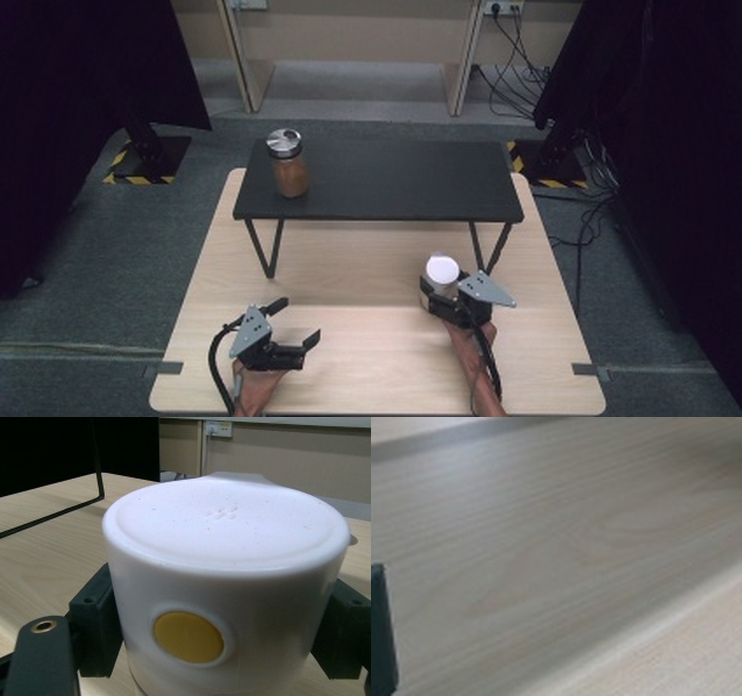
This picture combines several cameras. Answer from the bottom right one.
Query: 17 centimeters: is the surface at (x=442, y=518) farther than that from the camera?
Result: Yes.
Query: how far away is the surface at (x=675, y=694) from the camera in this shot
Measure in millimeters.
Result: About 174 millimeters.
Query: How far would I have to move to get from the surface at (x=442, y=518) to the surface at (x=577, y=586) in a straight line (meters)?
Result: About 0.081 meters.
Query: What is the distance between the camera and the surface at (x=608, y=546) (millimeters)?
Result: About 250 millimeters.
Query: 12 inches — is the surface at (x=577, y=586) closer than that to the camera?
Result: Yes.
